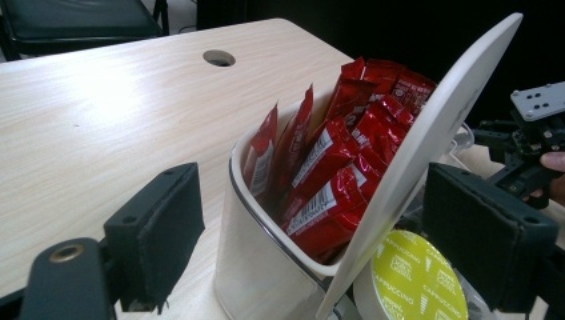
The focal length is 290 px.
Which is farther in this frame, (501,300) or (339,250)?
(339,250)

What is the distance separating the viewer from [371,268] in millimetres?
127

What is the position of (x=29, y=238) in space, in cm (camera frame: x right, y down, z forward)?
(-18.4, 5.7, 20.9)

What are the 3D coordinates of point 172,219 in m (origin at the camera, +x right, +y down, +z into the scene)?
(-0.029, 0.016, 0.077)

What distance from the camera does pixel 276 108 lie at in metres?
0.123

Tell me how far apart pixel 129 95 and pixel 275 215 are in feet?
0.886

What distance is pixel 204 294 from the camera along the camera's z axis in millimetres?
214

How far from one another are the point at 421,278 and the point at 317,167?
71 mm

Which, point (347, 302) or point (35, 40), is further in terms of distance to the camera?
point (35, 40)

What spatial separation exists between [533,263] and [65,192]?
0.294 meters

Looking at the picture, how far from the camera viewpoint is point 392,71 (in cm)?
19.1

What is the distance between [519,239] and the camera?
62mm

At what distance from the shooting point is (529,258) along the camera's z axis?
63 mm

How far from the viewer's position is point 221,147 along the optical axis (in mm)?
319

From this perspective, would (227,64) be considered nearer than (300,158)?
No

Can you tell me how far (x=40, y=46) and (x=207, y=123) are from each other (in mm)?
756

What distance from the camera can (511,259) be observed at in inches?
2.51

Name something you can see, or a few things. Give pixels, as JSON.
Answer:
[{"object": "lid", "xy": [432, 134]}]
